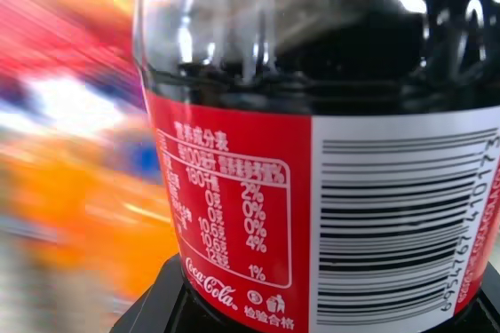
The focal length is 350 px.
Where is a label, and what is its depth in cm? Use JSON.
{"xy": [329, 230], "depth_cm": 5.1}
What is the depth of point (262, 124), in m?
0.048
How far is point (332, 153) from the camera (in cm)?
4.8
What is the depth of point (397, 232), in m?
0.051
